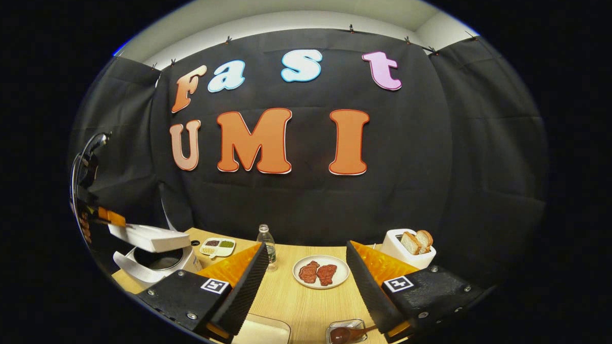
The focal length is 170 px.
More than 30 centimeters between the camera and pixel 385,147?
Yes.
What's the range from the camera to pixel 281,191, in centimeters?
Estimated at 71.2 centimeters.
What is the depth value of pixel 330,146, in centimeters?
It's roughly 66.3 centimeters from the lens.
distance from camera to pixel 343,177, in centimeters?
The depth is 67.8 centimeters.
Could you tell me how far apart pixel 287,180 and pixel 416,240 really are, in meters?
Straight line: 0.568 meters.
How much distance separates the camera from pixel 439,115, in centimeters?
About 56.9 centimeters.
